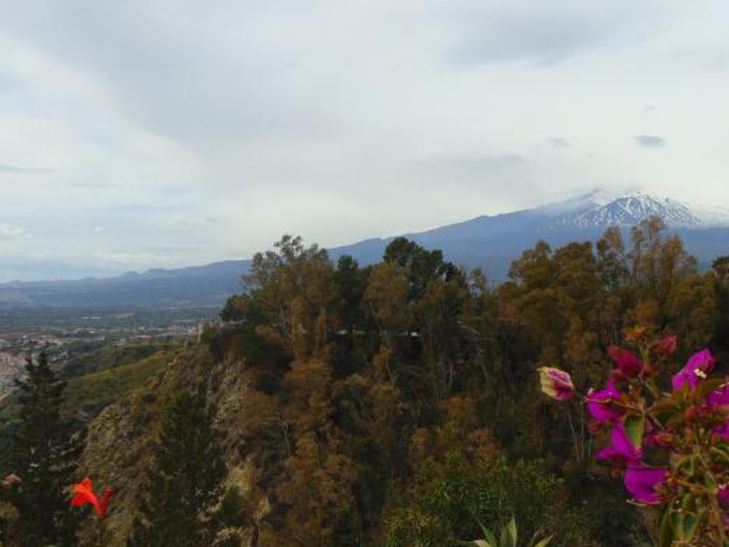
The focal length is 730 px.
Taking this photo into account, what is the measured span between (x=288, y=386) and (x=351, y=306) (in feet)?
9.71

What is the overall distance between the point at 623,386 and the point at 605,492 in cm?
1556

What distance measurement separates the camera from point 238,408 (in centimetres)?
2064

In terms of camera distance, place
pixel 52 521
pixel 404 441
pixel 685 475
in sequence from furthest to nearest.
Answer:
pixel 404 441
pixel 52 521
pixel 685 475

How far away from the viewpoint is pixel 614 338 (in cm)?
1622

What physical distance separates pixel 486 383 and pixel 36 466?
10.6 metres

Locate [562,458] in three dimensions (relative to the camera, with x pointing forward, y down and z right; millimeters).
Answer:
(16406, 4282, 4556)

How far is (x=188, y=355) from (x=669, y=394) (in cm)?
2570

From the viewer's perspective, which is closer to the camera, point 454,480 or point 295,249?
point 454,480

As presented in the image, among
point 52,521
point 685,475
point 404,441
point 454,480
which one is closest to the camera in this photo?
point 685,475

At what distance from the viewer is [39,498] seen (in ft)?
46.0

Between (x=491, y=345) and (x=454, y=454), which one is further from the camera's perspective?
(x=491, y=345)

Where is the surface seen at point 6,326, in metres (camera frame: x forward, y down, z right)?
(70.99, 5.31, -34.52)

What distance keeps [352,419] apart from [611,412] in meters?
17.8

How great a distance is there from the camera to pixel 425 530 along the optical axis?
6660mm

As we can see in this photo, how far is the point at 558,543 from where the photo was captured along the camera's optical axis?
7129mm

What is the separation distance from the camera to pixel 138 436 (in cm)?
2472

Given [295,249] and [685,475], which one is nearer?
[685,475]

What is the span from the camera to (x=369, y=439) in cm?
1704

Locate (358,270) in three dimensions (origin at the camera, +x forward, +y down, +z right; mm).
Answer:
(21927, -21, -177)

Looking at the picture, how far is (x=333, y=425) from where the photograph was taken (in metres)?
18.0

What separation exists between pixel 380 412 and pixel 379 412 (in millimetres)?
45

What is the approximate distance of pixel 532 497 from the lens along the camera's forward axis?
7.40 meters
